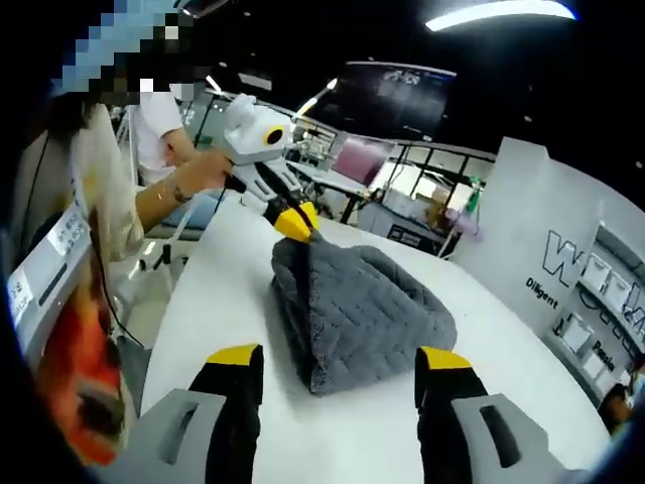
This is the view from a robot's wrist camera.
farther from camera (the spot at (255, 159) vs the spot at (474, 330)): spot at (474, 330)
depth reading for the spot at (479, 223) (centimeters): 232.6
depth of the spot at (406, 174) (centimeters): 469.7
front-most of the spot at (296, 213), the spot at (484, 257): spot at (296, 213)
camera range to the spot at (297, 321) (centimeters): 20.9
